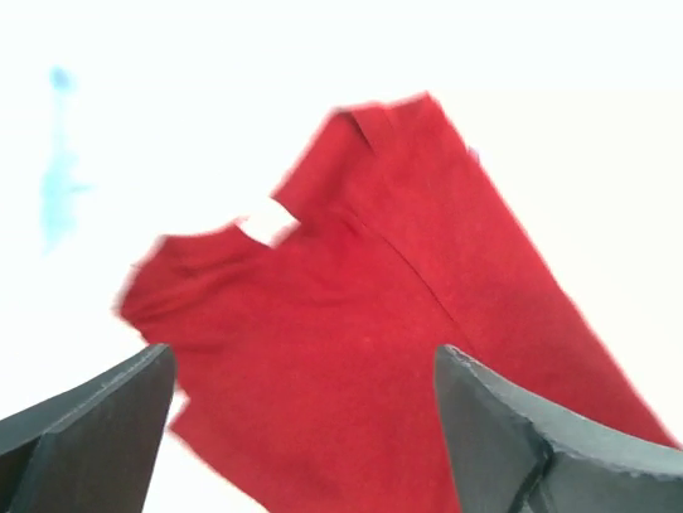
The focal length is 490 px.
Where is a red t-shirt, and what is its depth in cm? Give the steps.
Location: (334, 347)
Edges: (227, 478), (541, 256)
Size in pixels = √((541 - 227)² + (478 - 256)²) = 385 px
Actual size ≈ 24.5 cm
Distance from the camera = focal length × actual size / size in pixels = 490 × 24.5 / 385 = 31.2 cm
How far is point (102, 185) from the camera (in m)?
0.34
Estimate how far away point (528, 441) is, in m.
0.08
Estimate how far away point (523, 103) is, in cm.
33.4
